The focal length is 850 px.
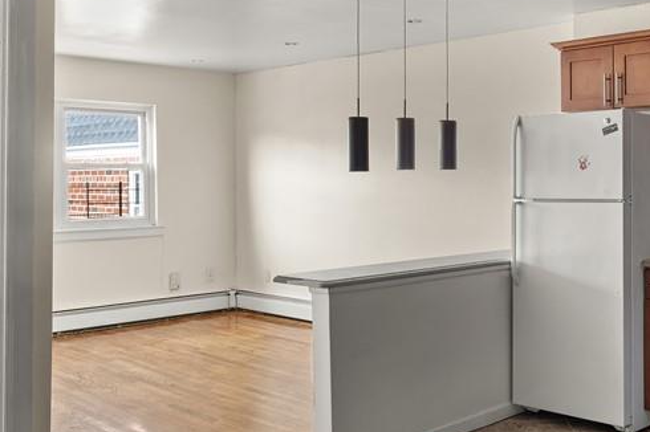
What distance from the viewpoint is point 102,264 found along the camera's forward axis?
7.91 metres

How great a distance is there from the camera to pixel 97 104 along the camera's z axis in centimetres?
787

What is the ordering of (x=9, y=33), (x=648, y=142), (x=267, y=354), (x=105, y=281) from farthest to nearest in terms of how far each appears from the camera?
(x=105, y=281) → (x=267, y=354) → (x=648, y=142) → (x=9, y=33)

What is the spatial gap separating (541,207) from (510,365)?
894 millimetres

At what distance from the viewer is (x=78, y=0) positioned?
5260mm

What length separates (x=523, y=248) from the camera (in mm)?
4624

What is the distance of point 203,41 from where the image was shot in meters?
6.74

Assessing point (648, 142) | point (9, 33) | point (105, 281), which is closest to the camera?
point (9, 33)

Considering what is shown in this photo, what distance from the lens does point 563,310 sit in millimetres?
4438

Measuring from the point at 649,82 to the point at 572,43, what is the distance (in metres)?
0.56

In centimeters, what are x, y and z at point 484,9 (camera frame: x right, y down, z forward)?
(100, -130, 519)

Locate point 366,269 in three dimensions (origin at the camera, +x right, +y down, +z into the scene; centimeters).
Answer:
(21, 26, 415)

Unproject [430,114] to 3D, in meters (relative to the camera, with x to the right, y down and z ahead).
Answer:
(0.84, -0.81, 6.69)

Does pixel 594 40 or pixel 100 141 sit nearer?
pixel 594 40

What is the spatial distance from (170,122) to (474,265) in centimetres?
462

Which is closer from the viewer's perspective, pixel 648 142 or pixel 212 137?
pixel 648 142

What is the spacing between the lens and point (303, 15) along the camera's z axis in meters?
5.54

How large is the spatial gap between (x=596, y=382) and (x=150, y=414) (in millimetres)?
2511

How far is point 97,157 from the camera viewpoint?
26.5 ft

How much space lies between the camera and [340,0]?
16.5 ft

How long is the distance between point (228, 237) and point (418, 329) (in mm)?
4831

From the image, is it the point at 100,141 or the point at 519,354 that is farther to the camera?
the point at 100,141

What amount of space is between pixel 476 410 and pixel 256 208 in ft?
14.6
